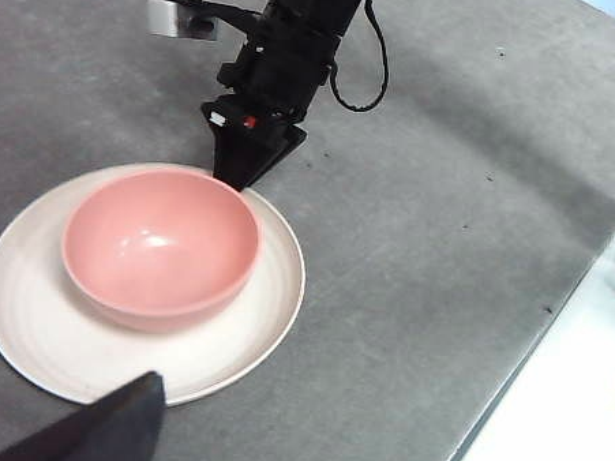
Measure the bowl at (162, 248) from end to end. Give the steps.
True size ≈ 12.5 cm
Edges: (71, 276), (253, 213)
Size in pixels = √((253 − 71)² + (276 − 213)²) = 193 px
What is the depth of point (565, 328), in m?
0.51
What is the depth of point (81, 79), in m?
0.59
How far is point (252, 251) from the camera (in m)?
0.44
